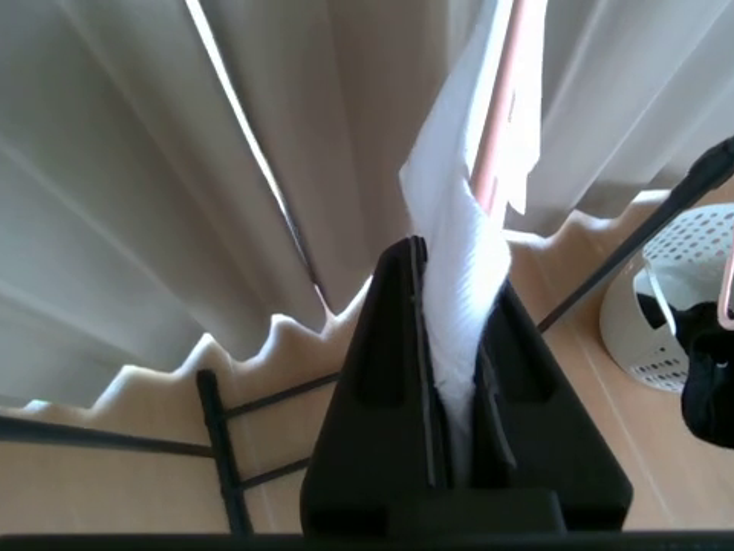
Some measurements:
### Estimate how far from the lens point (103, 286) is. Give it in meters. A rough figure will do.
About 0.82 m.

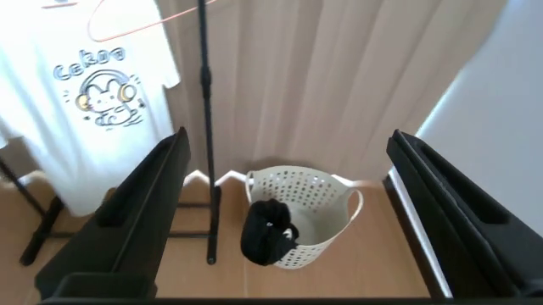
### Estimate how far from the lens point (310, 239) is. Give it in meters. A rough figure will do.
About 1.30 m.

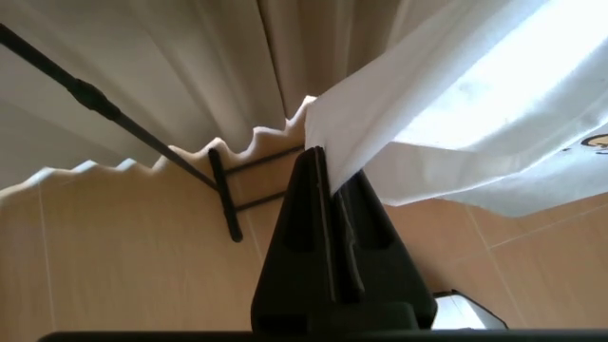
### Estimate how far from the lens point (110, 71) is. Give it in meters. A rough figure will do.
About 0.78 m.

